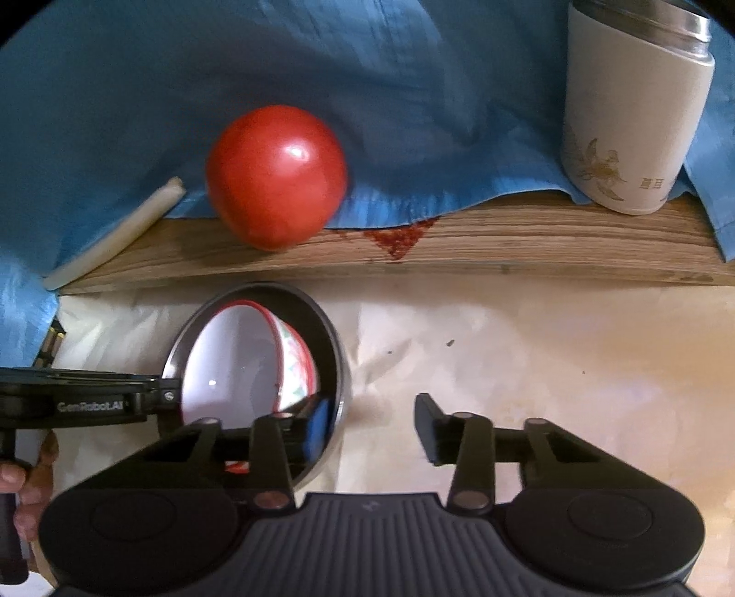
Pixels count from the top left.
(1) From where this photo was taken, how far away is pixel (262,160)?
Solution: 0.126 m
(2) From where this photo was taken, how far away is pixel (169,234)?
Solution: 0.218 m
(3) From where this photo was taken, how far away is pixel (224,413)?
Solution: 0.167 m
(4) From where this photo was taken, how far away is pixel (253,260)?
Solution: 0.180 m
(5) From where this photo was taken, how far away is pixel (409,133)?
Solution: 0.164 m
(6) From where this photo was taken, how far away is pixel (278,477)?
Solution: 0.061 m
